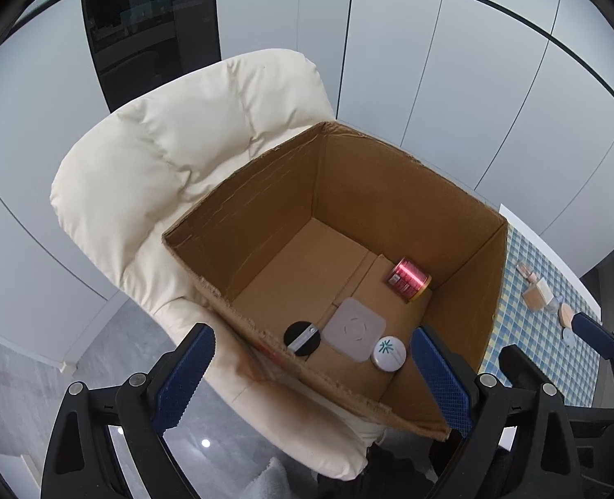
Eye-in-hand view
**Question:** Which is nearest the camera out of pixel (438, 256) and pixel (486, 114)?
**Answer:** Pixel (438, 256)

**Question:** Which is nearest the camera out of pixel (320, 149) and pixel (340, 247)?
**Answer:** Pixel (320, 149)

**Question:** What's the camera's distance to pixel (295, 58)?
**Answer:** About 0.376 metres

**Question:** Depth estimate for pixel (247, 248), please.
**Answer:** About 0.375 metres

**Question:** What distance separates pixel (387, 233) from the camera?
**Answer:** About 0.412 metres

